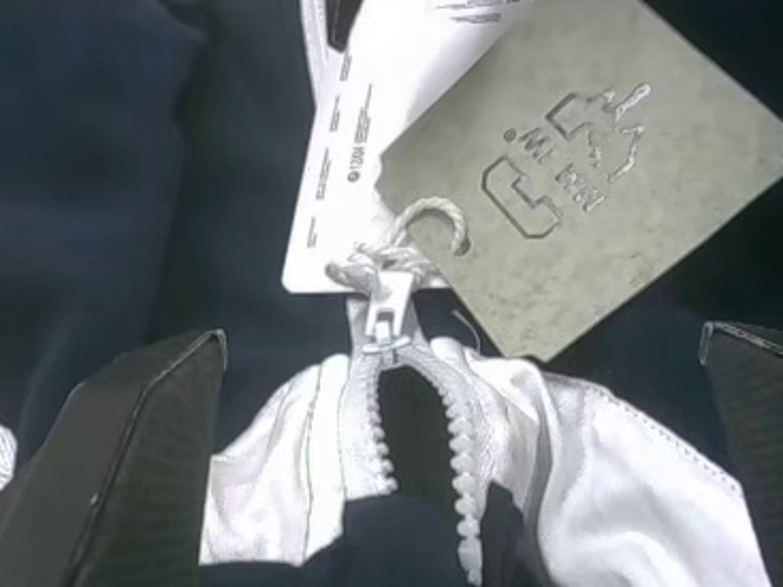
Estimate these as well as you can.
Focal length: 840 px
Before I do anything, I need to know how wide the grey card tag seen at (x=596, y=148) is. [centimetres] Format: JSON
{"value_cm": 7.1}
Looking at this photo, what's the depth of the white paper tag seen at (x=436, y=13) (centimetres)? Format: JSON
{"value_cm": 22.4}
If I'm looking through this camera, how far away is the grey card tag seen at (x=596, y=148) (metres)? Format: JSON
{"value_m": 0.180}
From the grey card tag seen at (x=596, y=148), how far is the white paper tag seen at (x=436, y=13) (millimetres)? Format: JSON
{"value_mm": 70}
